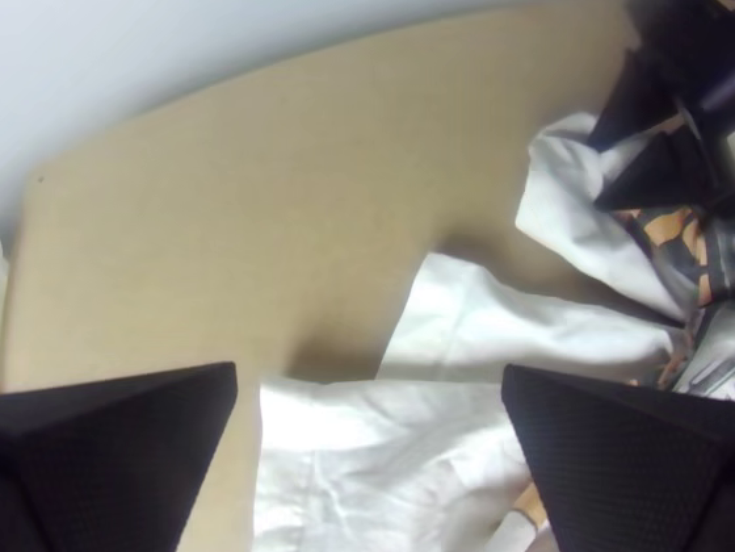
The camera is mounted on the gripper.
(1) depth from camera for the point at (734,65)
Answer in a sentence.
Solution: The depth is 164 millimeters.
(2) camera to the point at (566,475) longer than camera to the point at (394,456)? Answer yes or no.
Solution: no
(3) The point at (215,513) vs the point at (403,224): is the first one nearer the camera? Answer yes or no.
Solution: yes
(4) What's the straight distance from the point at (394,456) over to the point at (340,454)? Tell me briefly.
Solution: ~28 millimeters
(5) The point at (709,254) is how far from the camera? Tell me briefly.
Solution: Around 206 millimeters.
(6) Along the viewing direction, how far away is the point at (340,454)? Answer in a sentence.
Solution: The camera is 228 millimeters from the point at (340,454).
